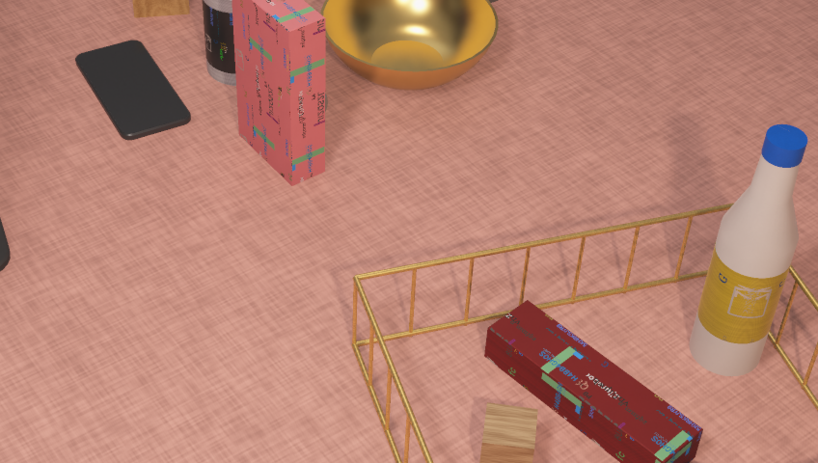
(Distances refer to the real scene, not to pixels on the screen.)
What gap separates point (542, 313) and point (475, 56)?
332 millimetres

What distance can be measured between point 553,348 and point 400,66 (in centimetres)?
43.9

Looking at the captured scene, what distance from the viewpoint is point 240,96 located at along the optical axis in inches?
51.63

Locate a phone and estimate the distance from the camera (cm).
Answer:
(132,90), 138.3 cm

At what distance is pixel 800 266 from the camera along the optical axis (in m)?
1.248

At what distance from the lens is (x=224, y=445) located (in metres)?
1.073

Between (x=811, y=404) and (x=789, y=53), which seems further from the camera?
(x=789, y=53)

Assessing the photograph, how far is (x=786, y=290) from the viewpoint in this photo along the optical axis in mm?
1224

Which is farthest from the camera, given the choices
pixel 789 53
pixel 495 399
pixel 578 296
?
pixel 789 53

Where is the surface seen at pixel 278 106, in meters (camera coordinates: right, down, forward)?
(-0.118, -0.113, 1.253)

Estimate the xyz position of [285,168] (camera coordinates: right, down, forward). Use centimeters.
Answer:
(-11.6, -5.9, 129.4)

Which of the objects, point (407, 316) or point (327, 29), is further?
point (327, 29)

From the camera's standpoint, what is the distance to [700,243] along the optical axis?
4.149ft

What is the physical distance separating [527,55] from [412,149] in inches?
8.00

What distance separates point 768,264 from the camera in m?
1.059

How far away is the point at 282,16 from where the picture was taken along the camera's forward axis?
1194 mm

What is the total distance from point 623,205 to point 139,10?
1.857ft

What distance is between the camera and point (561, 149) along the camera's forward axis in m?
1.355
